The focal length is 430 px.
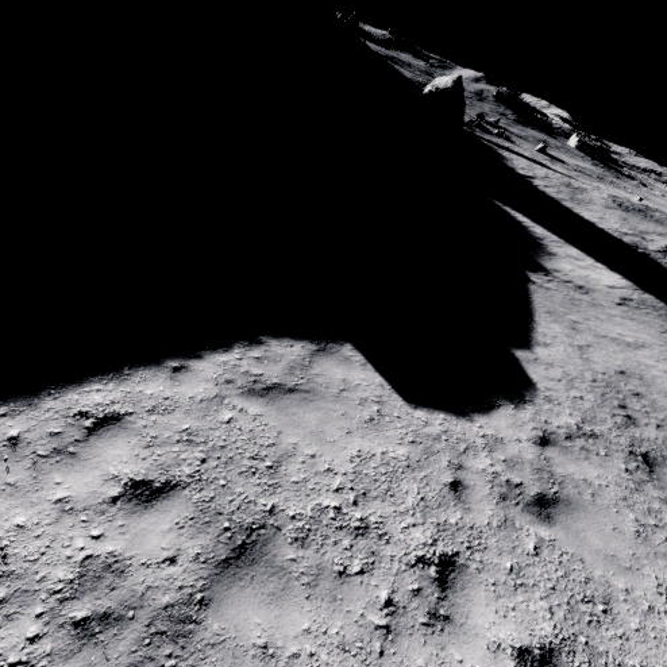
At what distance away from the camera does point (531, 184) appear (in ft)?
91.4

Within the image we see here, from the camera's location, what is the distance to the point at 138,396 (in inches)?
207

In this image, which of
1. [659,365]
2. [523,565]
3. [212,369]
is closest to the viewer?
[523,565]

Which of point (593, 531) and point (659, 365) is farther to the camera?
point (659, 365)

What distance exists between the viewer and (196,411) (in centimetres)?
539

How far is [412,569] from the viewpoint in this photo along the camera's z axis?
461 centimetres

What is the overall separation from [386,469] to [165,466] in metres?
2.81

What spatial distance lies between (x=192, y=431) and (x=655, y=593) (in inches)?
239

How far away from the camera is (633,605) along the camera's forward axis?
533cm

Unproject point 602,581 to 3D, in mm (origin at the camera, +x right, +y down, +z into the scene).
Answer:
(3242, 3034, 5479)

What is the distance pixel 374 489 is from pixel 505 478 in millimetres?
2273

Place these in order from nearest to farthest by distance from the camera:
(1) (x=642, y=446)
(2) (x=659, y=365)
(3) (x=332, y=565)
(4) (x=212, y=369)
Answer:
(3) (x=332, y=565) → (4) (x=212, y=369) → (1) (x=642, y=446) → (2) (x=659, y=365)

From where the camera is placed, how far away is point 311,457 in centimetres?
544

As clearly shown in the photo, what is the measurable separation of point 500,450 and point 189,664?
17.6 feet

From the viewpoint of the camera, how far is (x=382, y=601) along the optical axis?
4193 mm

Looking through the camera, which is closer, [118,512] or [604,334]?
[118,512]

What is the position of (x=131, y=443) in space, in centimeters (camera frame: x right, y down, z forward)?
(-227, 124, 464)

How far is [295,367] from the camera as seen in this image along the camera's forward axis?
6.92 m

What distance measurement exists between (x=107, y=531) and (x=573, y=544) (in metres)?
5.63

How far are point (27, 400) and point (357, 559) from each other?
159 inches

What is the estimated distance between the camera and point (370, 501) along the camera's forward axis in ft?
17.0

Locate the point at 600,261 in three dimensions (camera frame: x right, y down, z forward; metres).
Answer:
(11.46, -3.07, 19.84)

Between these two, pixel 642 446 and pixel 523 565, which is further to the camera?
pixel 642 446
